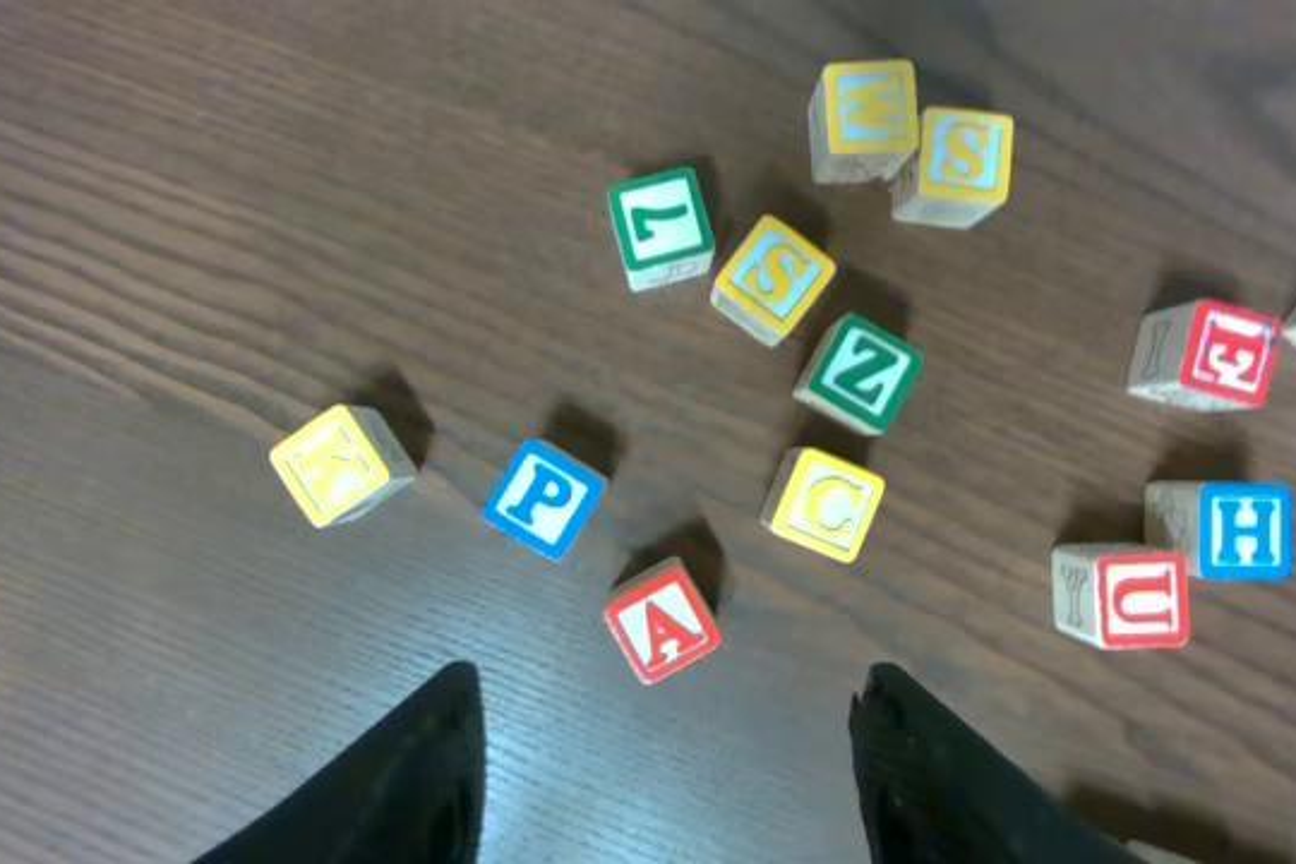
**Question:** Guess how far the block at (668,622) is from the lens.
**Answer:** Looks like 252 mm.

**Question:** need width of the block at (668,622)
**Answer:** The block at (668,622): about 30 mm.

